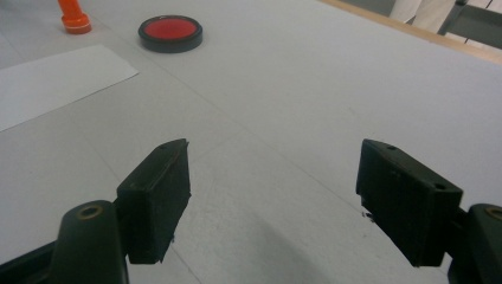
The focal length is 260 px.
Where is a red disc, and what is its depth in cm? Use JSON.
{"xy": [165, 28], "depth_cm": 28.1}
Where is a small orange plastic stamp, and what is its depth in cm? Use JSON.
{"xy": [76, 19], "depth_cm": 27.6}
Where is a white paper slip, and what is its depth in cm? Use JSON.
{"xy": [49, 82], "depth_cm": 22.1}
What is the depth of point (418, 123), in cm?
21.6
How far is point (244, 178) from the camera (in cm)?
16.7
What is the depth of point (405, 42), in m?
0.326
